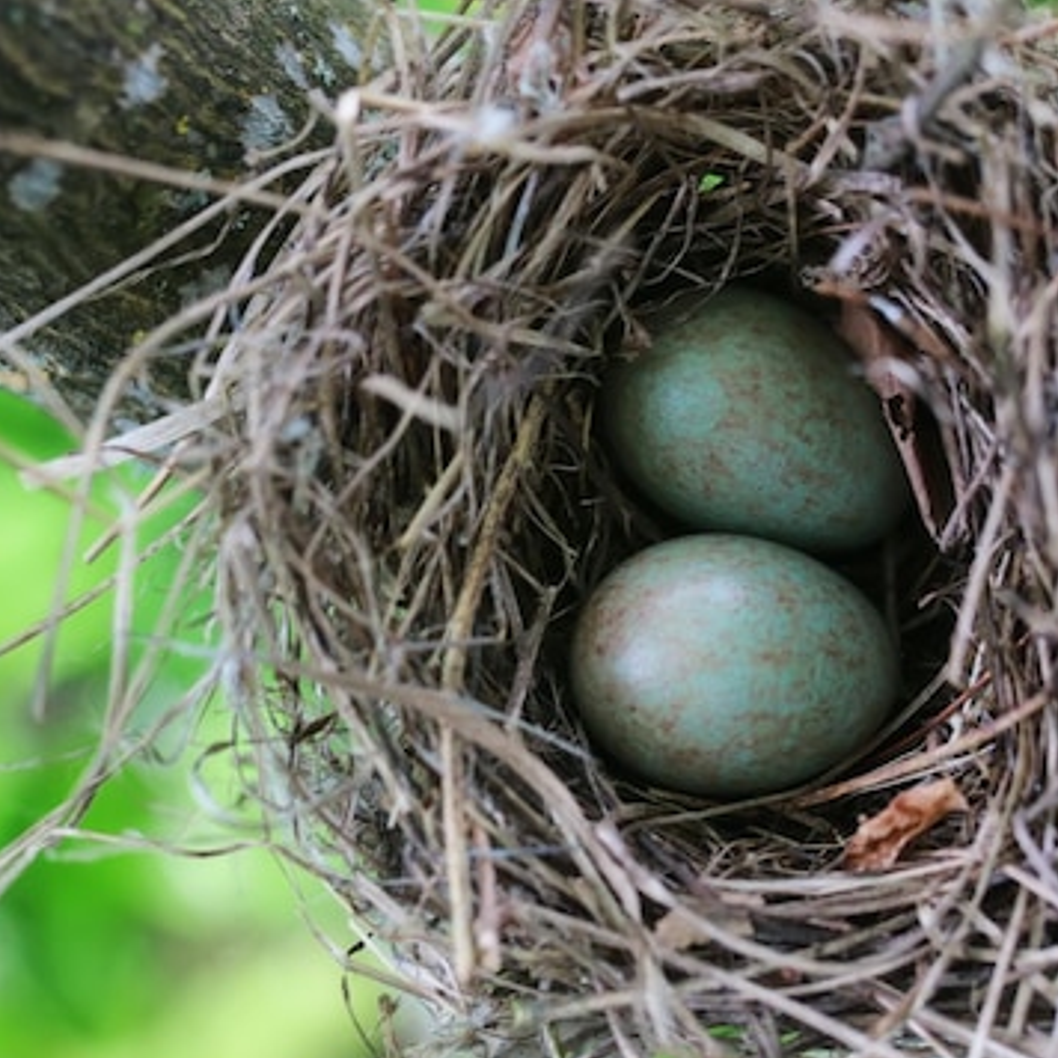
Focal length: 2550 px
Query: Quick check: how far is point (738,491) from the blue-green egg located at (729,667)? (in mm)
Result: 19 mm
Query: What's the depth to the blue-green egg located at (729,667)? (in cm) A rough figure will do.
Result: 22 cm from the camera.
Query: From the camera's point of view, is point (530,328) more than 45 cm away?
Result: Nope
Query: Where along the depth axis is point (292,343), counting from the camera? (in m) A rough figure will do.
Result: Depth: 0.20 m.
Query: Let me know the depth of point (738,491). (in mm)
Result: I'd estimate 230 mm.
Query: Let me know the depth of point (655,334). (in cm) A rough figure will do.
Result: 23 cm from the camera.
